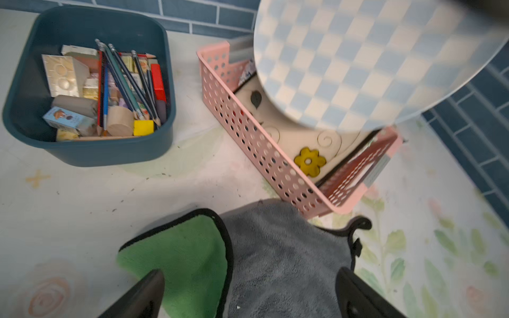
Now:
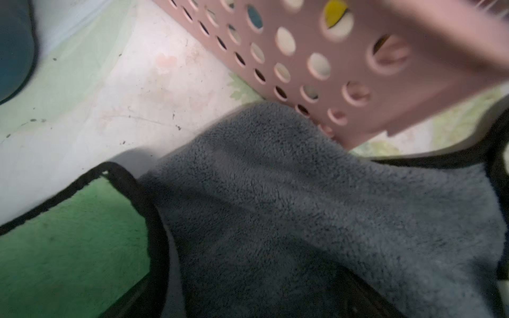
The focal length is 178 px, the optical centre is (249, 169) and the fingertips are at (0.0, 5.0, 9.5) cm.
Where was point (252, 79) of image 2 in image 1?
[275, 186]
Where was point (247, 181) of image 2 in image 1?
[268, 230]
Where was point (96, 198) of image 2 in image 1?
[201, 223]
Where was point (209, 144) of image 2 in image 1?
[256, 212]
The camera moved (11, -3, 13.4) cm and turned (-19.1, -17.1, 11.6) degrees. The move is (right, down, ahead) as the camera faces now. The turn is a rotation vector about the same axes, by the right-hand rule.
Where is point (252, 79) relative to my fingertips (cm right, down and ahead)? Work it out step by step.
Match in image 1: (275, 186)
Lens distortion: small
Without the rotation = (275, 186) rotated by (19.1, 17.1, -11.6) degrees = (332, 112)
Disparity in x = 332 − 252 = 80 px
Pixels from centre = 332 − 249 = 83 px
Depth = (focal length × move right − pixels from centre × move ahead) / disparity = (178 × 11 − 83 × 13.4) / 80 = (1958 − 1112.2) / 80 = 845.8 / 80 = 10.6 cm
Right of the camera ≈ 0.2 cm
Down from the camera ≈ -5.0 cm
Offset = (right, down, depth) − fingertips = (0.2, -5.0, 10.6) − (0.0, 5.0, 9.5) = (0.2, -10.0, 1.1) cm
Would closing now pinch that exact spot? no
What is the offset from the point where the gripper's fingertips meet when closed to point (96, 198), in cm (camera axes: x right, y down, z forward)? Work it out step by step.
Match in image 1: (201, 223)
Lens distortion: small
Without the rotation = (201, 223) rotated by (19.1, 17.1, -11.6) degrees = (261, 164)
Disparity in x = 261 − 96 = 165 px
Pixels from centre = 261 − 249 = 12 px
Depth = (focal length × move right − pixels from centre × move ahead) / disparity = (178 × 11 − 12 × 13.4) / 165 = (1958 − 160.8) / 165 = 1797.2 / 165 = 10.9 cm
Right of the camera ≈ -9.3 cm
Down from the camera ≈ 1.6 cm
Offset = (right, down, depth) − fingertips = (-9.3, 1.6, 10.9) − (0.0, 5.0, 9.5) = (-9.3, -3.4, 1.4) cm
Would closing now pinch that exact spot? no
